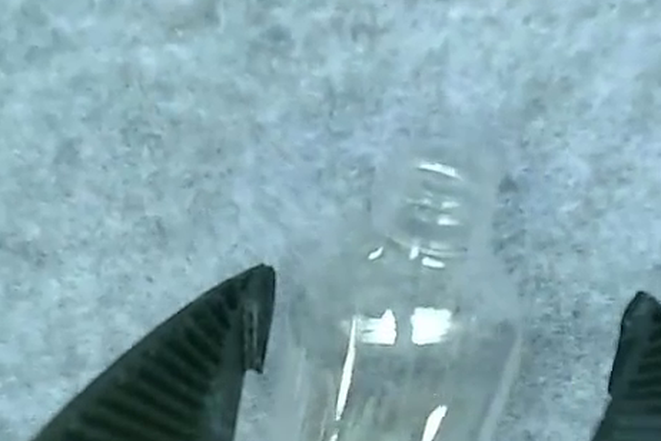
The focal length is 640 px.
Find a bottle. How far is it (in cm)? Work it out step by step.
Position in the image: (402, 325)
Opposite edges: (283, 316), (519, 341)
Size in pixels = √((519 − 283)² + (341 − 316)²) = 237 px
Physical size ≈ 5.2 cm
Depth = focal length × physical size / size in pixels = 640 × 5.2 / 237 = 14.0 cm
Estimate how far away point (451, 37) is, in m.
0.12
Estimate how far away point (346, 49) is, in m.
0.12
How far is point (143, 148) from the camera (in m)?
0.13
